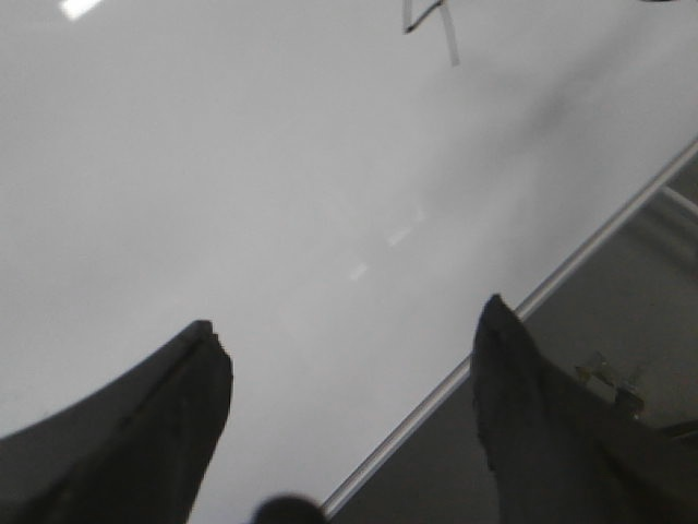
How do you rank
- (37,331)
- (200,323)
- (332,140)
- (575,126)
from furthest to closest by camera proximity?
(575,126) > (332,140) > (37,331) > (200,323)

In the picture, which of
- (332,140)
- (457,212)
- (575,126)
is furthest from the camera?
(575,126)

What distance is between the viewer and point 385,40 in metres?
0.34

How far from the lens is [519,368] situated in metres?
0.10

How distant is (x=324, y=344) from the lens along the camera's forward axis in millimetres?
389

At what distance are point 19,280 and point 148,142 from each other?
9.8 centimetres

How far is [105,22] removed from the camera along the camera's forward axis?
0.877 feet

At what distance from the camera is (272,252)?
0.35 m

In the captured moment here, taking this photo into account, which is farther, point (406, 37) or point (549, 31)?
point (549, 31)

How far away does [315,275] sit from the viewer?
368 mm

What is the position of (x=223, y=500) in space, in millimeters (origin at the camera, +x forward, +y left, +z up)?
(384, 90, -187)

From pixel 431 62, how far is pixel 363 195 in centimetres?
10.0

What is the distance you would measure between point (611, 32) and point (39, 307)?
1.456 ft

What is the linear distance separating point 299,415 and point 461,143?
0.23 m

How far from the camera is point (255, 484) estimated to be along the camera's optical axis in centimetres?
39.4

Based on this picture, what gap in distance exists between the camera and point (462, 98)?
1.256 feet

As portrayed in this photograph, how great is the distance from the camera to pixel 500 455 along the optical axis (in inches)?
3.95

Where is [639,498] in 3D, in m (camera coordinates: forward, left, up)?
(0.065, -0.035, -0.031)

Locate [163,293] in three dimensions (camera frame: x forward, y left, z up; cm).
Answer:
(32.1, 11.2, -3.3)

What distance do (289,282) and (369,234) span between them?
66mm

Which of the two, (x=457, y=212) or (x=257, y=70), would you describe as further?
(x=457, y=212)

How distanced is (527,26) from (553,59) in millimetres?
37

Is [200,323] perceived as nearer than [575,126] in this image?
Yes
